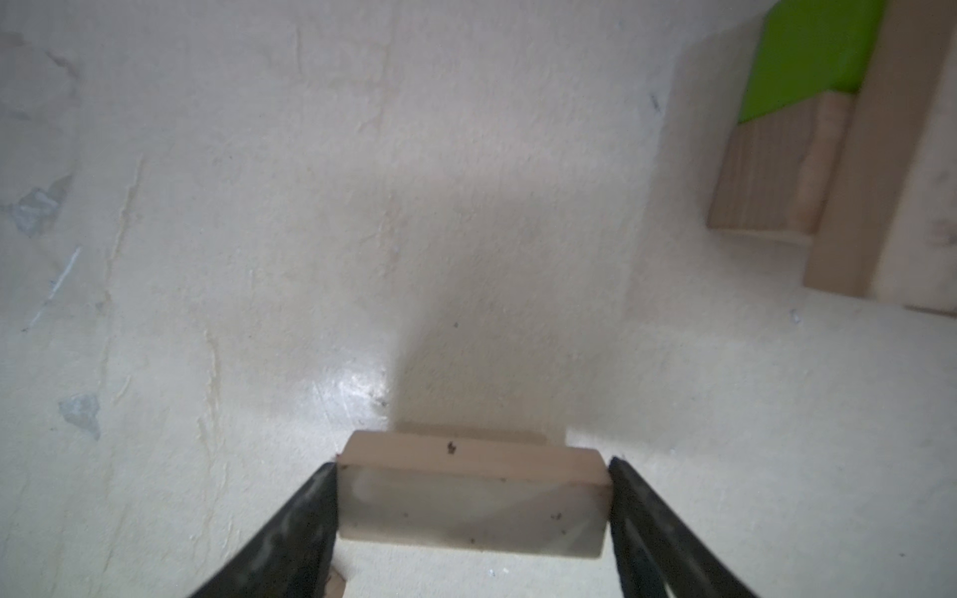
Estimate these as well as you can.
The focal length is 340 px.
Give me a length estimate for the tan plank at pixel column 433, row 491. Give it in mm. Roughly is fine. Answer: 73 mm
